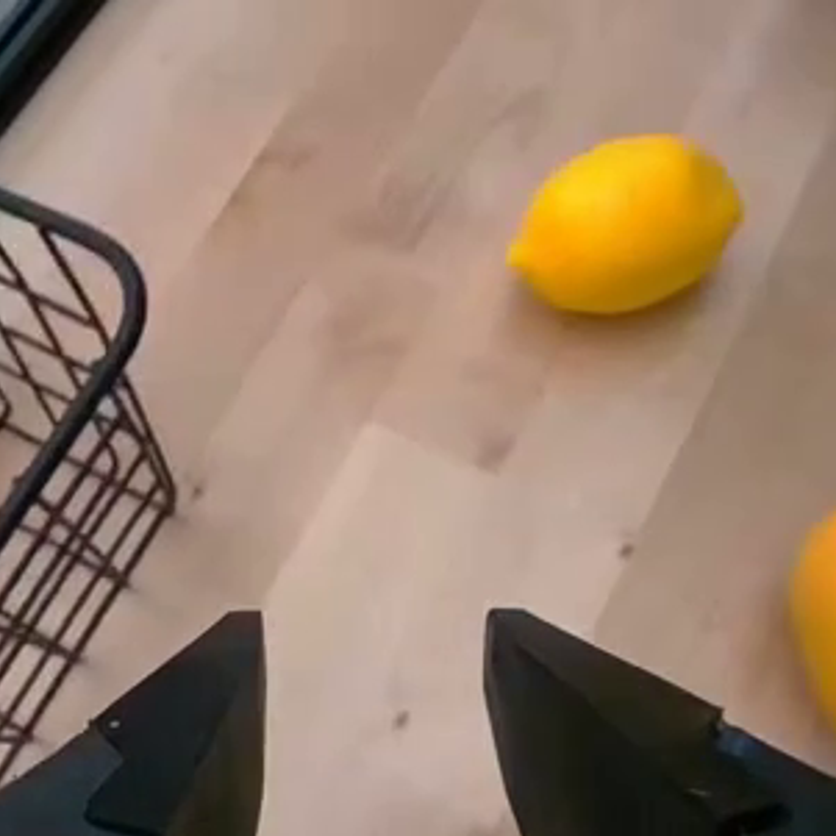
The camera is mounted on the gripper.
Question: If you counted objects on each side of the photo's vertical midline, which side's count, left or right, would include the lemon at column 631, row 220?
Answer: Right.

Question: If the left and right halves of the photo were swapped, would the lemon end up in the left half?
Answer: Yes.

